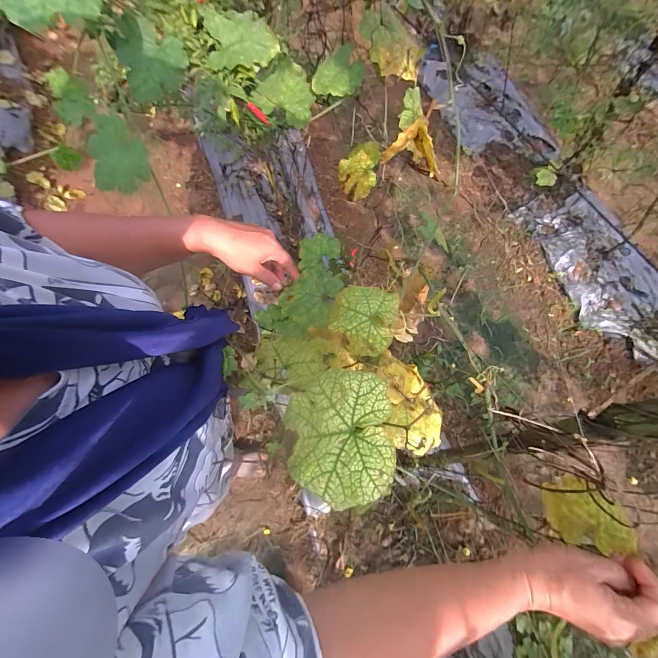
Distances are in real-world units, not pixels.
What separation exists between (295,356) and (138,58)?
0.473 m

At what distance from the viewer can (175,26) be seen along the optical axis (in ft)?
1.487

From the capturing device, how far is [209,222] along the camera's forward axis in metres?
0.395

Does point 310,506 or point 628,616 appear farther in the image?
point 310,506

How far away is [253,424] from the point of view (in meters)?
1.281

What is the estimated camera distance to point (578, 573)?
0.295 metres

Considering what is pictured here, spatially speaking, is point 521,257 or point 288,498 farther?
point 521,257

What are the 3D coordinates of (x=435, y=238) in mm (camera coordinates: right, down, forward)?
(577, -488, 1716)

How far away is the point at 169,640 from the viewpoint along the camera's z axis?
7.68 inches

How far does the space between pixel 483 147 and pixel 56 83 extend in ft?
6.701

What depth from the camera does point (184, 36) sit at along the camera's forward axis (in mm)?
451

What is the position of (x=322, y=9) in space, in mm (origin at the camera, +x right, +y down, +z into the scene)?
(-13, -640, 635)

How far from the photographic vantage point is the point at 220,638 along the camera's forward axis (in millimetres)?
213

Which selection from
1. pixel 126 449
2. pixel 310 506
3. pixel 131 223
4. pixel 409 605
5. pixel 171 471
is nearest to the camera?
pixel 126 449

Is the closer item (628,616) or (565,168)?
(628,616)

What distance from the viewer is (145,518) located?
20.9cm

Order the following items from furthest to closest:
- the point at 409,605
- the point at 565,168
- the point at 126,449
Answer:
1. the point at 565,168
2. the point at 409,605
3. the point at 126,449

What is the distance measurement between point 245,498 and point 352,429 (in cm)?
111.8

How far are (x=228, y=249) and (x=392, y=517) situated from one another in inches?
43.39

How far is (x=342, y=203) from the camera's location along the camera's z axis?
166.2 centimetres

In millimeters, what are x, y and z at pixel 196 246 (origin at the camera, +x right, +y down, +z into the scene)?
(-166, -103, 395)

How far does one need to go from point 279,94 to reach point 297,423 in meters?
0.572

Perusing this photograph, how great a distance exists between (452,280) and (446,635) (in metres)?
1.521
